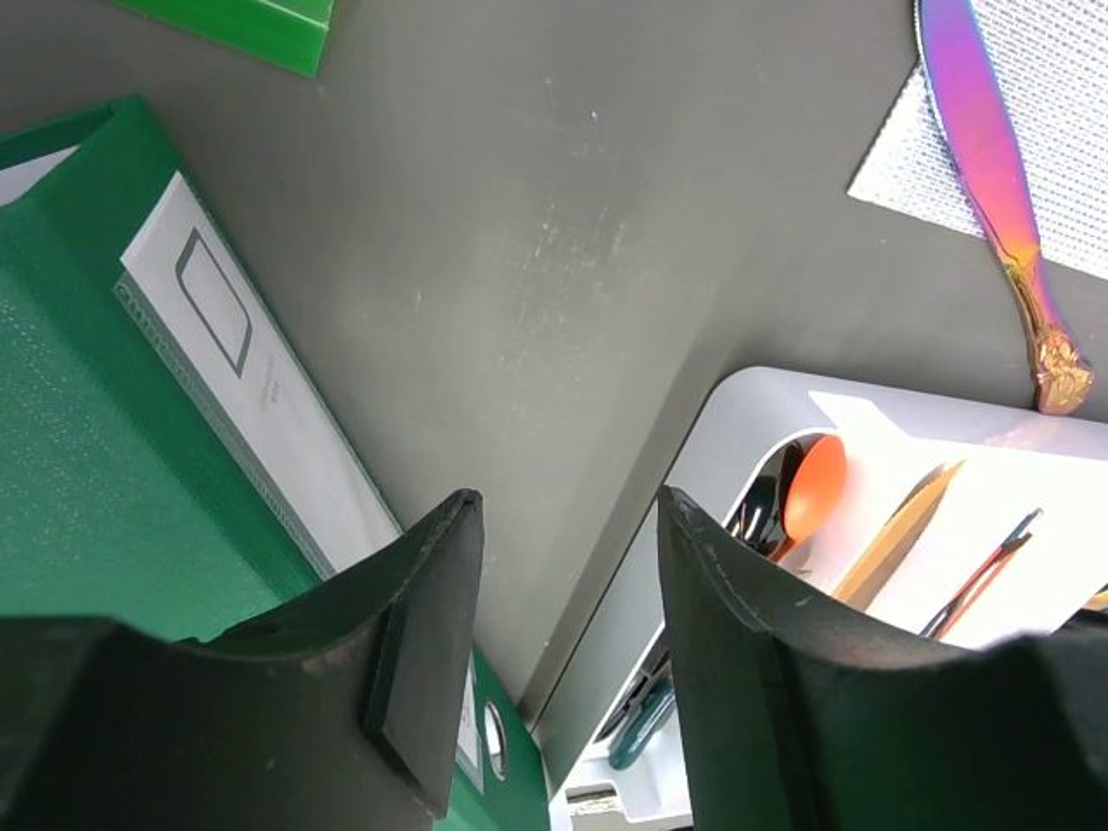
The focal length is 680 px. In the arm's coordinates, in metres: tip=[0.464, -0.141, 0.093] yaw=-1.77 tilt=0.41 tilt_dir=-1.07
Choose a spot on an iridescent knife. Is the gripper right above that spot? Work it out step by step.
Iridescent knife: pixel (966, 103)
Going straight down, the gripper lands at: (495, 351)
Gap right in the image ≈ 0.142 m
Gap up in the image ≈ 0.063 m
Image right, in the arm's axes = (cos(yaw), sin(yaw)) = (cos(-1.77), sin(-1.77)) = (-0.198, -0.980)
Image up, in the arm's axes = (-sin(yaw), cos(yaw)) = (0.980, -0.198)
Move = gap right × image right + gap up × image up = 0.142 × (-0.198, -0.980) + 0.063 × (0.980, -0.198) = (0.034, -0.152) m
Target = tip + move = (0.464, -0.141) + (0.034, -0.152) = (0.498, -0.293) m
Length of the move = √(0.034² + (-0.152)²) = 0.156 m
Lined up (within 0.02 m)? 0.156 ≥ 0.02, so no
